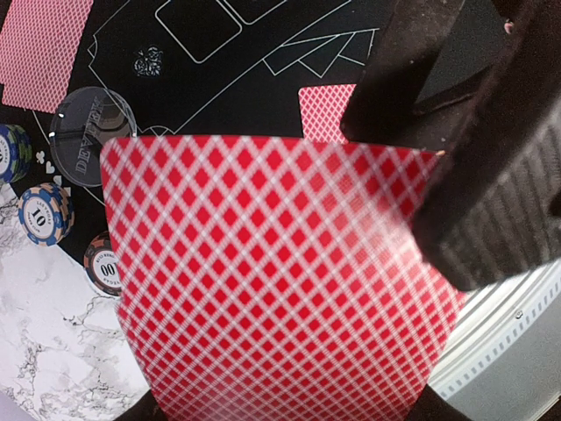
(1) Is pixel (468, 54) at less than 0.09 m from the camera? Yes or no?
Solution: no
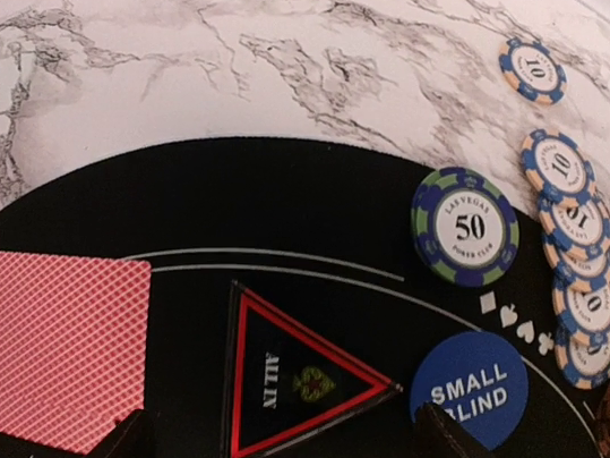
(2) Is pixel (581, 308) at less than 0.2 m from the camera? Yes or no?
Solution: yes
